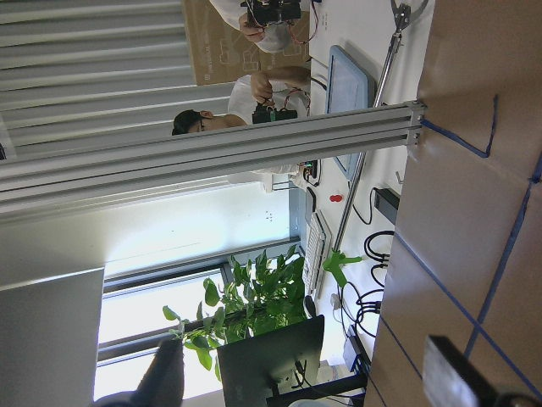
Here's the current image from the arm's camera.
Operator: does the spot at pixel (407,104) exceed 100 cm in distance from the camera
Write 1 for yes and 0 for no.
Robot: 0
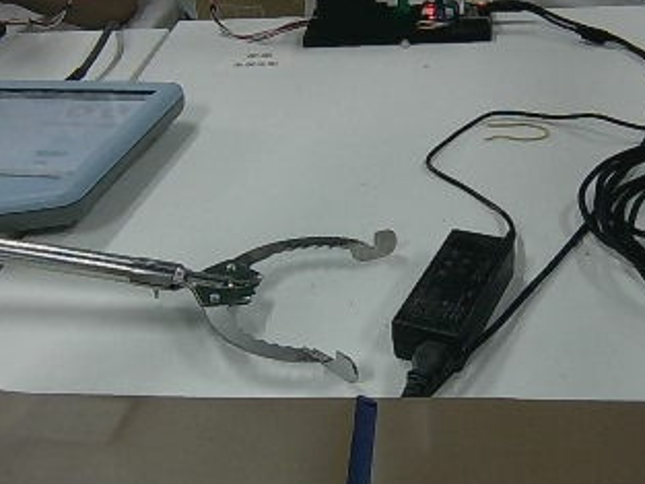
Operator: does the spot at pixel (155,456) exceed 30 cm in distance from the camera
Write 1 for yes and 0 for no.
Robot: 1
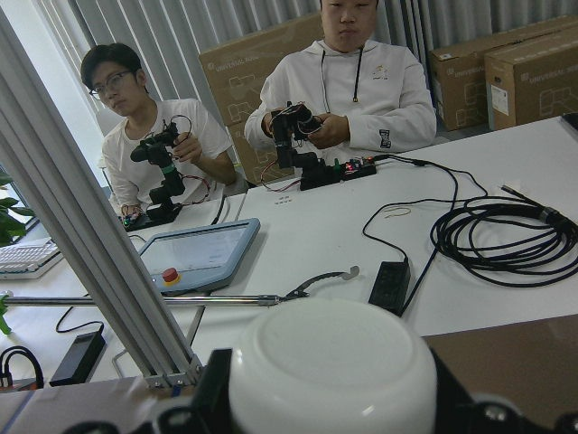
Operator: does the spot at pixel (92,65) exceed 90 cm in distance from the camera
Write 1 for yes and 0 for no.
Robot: 1
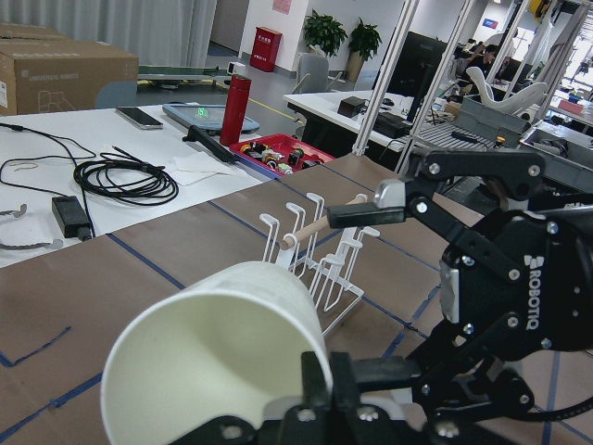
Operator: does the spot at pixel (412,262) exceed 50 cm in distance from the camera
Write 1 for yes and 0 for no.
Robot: 1
